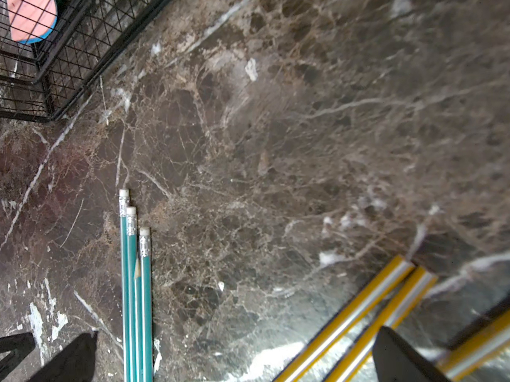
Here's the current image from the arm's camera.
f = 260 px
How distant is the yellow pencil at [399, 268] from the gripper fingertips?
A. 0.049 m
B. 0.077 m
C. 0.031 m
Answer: B.
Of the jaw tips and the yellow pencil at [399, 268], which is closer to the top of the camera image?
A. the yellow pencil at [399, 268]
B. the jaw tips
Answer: A.
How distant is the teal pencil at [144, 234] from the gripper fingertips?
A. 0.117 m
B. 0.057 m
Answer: A.
